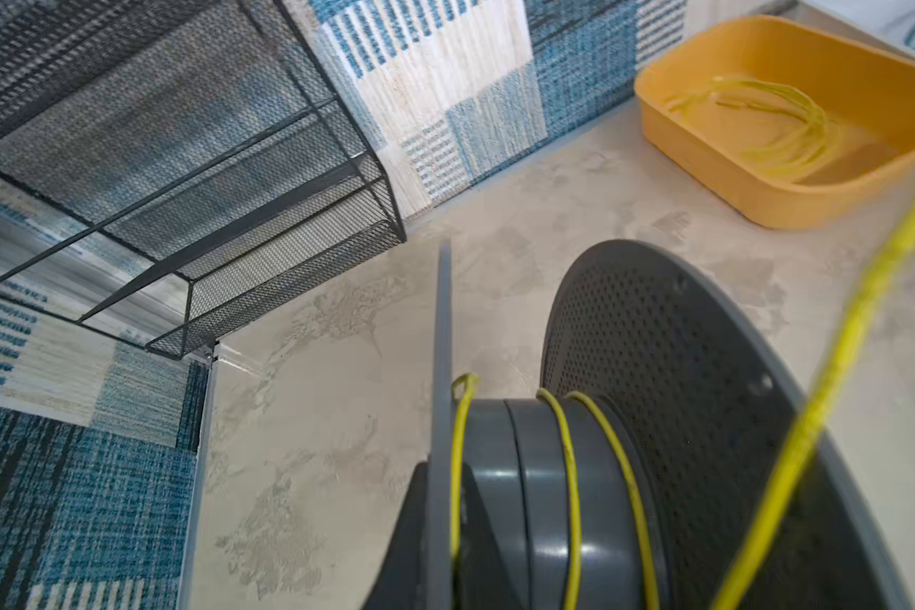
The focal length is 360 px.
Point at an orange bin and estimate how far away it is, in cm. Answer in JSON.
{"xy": [767, 42], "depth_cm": 40.3}
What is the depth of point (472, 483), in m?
0.085
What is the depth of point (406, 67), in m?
0.424
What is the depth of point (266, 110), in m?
0.412
